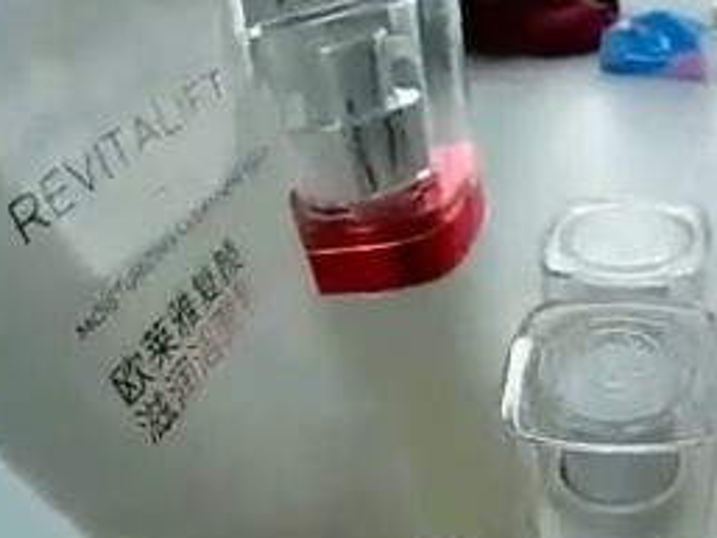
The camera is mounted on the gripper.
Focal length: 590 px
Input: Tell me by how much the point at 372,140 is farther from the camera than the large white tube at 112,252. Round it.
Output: About 5 centimetres.
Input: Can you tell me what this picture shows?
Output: It shows a close-up of a pale tube printed with REVITALIFT and Chinese characters, next to clear containers, one with a shiny red band, on a light surface.
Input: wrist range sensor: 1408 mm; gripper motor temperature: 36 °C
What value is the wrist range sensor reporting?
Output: The wrist range sensor is reporting 1408 mm.
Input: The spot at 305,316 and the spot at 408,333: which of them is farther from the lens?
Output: The spot at 408,333.
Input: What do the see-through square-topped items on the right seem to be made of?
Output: Clear plastic or glass
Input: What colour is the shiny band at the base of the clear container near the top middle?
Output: Red
